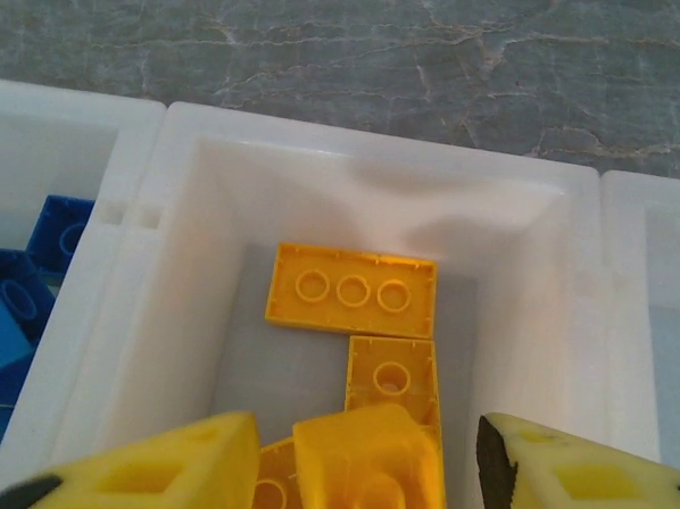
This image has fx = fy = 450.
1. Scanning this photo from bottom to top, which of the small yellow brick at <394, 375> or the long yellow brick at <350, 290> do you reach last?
the long yellow brick
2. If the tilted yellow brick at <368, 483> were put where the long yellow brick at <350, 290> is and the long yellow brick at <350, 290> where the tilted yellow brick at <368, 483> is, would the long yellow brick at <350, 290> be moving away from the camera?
no
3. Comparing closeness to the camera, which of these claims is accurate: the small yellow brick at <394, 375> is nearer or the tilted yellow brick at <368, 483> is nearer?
the tilted yellow brick is nearer
